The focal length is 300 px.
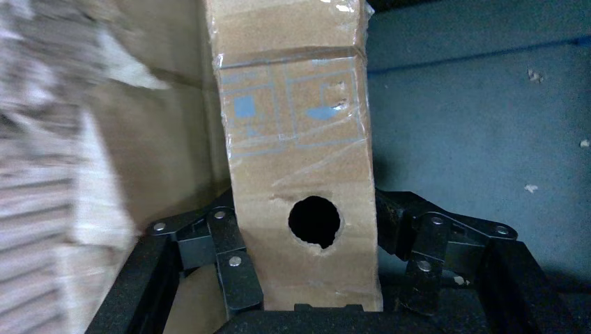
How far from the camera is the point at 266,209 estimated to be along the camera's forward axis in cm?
11.7

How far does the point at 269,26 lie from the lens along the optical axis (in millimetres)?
107

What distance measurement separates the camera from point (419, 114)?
26.9 centimetres

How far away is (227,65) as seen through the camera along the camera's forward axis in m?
0.109
